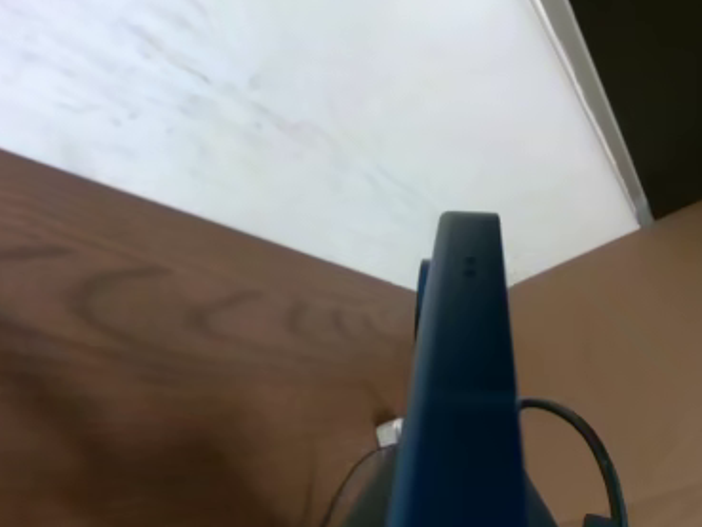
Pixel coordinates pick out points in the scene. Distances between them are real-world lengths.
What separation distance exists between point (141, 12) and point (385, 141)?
24.3cm

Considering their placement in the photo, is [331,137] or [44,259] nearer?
[44,259]

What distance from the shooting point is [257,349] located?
609 mm

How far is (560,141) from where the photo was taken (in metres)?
0.652

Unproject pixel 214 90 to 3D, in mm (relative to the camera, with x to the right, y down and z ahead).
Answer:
(-95, -123, 461)

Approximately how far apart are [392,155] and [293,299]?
20.1 cm

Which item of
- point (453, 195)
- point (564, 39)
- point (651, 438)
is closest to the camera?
point (564, 39)

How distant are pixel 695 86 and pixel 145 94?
612 mm

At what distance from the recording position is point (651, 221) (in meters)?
0.972

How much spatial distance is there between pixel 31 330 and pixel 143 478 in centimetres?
12.2

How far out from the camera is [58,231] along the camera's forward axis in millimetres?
479

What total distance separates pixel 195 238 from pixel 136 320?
12.0cm

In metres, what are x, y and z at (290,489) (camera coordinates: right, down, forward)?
(-0.051, 0.199, 0.561)

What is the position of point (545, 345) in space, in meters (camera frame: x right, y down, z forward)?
(0.337, 0.142, 1.035)

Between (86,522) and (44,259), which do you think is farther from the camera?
(44,259)

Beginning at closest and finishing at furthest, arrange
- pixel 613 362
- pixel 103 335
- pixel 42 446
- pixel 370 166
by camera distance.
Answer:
pixel 42 446 → pixel 103 335 → pixel 370 166 → pixel 613 362

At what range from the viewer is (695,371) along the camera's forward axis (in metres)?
0.884

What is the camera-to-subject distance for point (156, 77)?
43.6 cm

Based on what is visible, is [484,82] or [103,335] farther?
[484,82]

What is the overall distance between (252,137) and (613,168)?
47.2 cm

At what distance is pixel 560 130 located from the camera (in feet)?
2.067

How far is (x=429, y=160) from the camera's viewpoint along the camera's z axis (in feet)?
2.043

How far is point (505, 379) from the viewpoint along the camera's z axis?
76mm
